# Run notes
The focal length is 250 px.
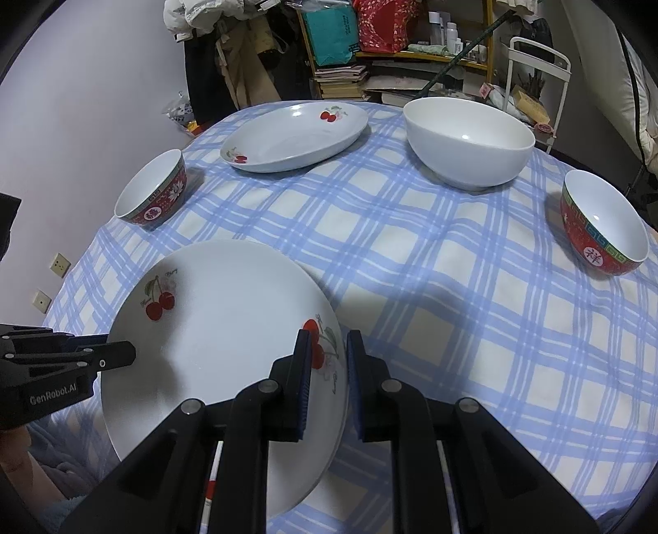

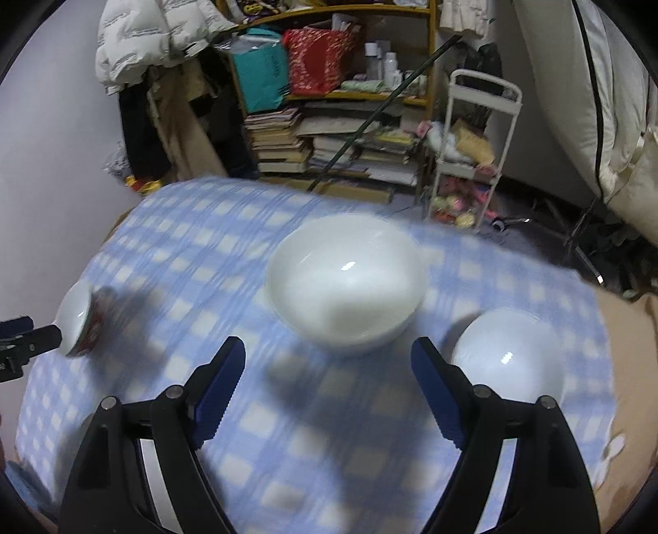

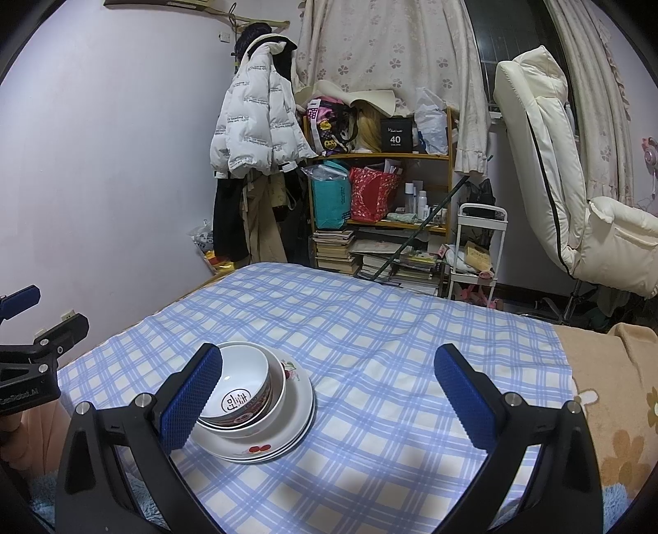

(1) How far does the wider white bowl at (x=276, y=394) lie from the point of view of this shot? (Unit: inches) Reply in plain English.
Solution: Roughly 10.1 inches.
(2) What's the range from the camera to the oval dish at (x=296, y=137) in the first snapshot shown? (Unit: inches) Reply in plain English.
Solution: I'd estimate 12.0 inches.
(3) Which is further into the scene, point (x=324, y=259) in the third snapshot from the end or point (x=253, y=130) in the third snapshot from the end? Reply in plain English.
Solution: It's point (x=253, y=130) in the third snapshot from the end.
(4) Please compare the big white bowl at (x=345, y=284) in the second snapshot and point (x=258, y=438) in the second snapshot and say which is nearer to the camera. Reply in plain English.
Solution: I'd say point (x=258, y=438) in the second snapshot.
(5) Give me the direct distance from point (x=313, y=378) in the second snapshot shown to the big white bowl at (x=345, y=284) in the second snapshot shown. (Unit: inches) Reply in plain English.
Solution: I'd say 4.0 inches.
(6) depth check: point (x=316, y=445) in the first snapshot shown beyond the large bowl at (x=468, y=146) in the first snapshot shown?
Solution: Nope
